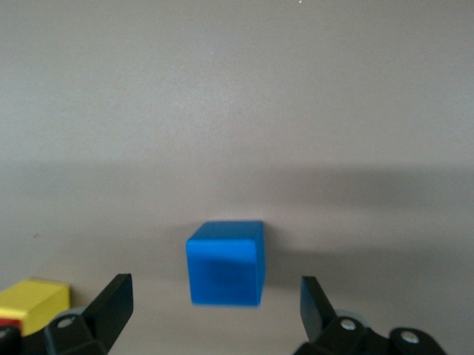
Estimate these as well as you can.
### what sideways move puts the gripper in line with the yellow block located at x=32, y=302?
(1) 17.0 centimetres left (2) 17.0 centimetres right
(1) 17.0 centimetres left

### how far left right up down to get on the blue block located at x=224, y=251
0.2 centimetres right, then 0.7 centimetres up

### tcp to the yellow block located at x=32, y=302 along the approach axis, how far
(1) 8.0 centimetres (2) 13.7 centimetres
(1) 8.0 centimetres

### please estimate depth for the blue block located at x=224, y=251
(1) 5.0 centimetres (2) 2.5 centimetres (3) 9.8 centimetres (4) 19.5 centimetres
(4) 19.5 centimetres

